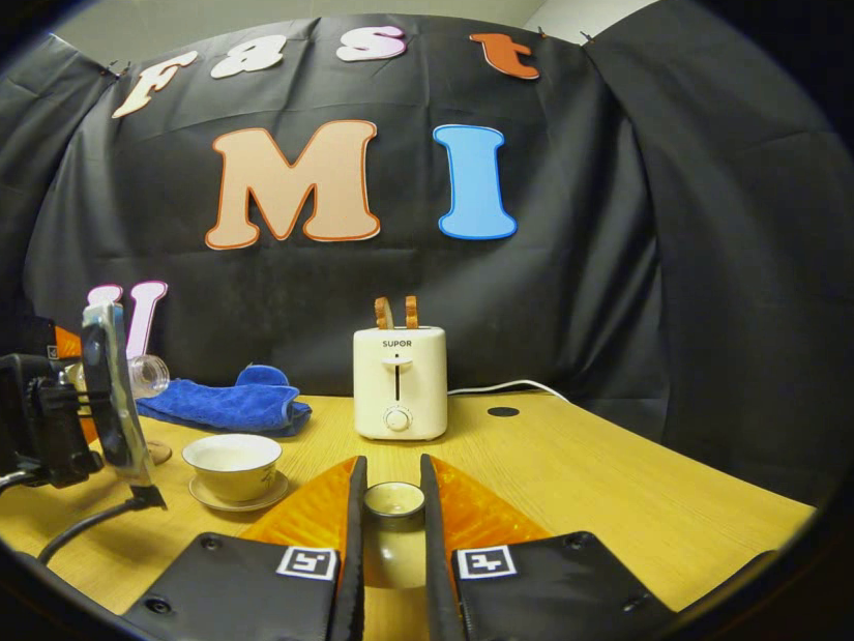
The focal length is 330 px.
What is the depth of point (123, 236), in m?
0.659
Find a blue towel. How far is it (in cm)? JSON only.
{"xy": [256, 407], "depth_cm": 45.4}
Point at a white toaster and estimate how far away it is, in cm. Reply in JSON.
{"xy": [399, 357], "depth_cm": 43.0}
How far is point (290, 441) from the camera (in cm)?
43.2
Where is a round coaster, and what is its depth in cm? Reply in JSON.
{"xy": [214, 502], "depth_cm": 21.4}
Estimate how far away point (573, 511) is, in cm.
21.0
